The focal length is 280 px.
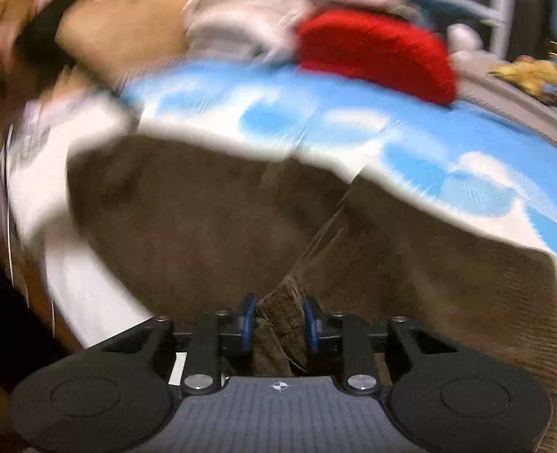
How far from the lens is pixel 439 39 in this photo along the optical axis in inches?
28.64

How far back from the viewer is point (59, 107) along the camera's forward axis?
66.2cm

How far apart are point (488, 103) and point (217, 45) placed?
1.18 meters

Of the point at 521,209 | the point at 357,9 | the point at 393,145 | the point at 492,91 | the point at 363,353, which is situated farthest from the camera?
the point at 492,91

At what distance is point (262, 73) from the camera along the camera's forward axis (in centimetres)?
85.3

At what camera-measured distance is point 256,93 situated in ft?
2.23

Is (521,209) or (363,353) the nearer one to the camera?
(363,353)

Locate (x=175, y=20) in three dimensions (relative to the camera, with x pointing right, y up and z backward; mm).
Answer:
(-477, 954, -964)

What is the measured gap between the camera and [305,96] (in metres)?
0.66

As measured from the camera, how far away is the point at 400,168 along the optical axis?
0.40 metres

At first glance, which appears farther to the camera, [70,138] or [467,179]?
[70,138]

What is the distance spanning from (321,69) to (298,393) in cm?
98.3

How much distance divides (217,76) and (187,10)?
54.2 centimetres

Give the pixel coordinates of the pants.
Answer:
(279, 321)

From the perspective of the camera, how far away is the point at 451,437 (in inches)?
1.30

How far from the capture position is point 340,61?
2.569 feet

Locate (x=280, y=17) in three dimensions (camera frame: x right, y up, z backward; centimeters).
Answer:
(0.6, 77.4, -82.4)

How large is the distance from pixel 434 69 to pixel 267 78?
0.53m
